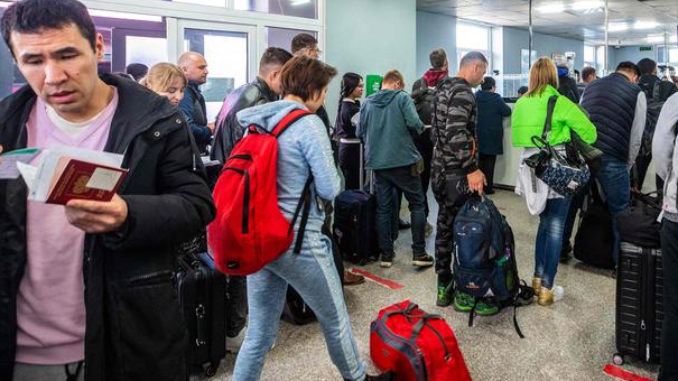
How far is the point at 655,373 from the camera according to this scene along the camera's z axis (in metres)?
2.36

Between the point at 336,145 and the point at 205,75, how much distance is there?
6.49 feet

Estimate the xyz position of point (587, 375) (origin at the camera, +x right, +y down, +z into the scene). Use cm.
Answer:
(113, 84, 236)

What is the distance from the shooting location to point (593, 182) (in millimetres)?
3805

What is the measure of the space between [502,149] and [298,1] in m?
3.00

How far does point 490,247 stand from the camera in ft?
8.99

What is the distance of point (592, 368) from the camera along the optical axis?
7.95 ft

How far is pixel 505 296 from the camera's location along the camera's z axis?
112 inches

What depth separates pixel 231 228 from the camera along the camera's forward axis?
1.68 metres

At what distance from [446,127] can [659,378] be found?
1572mm

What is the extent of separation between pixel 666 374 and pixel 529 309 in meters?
1.02

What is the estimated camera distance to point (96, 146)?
1045 millimetres

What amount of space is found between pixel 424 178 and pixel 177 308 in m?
4.00

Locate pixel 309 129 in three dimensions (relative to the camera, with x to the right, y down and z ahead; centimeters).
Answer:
(-10, -21, 177)

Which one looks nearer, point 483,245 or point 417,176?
point 483,245

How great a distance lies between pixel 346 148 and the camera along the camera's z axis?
5.14 metres

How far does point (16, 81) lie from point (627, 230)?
427cm

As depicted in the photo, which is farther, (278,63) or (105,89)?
(278,63)

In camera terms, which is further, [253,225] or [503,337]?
[503,337]

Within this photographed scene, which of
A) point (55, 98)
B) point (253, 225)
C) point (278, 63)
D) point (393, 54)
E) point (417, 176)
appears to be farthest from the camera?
point (393, 54)

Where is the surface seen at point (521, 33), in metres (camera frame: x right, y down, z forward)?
(4.62, -3.98, 13.06)

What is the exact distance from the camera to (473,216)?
2.80 metres

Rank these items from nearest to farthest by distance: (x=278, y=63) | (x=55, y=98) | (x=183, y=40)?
(x=55, y=98)
(x=278, y=63)
(x=183, y=40)
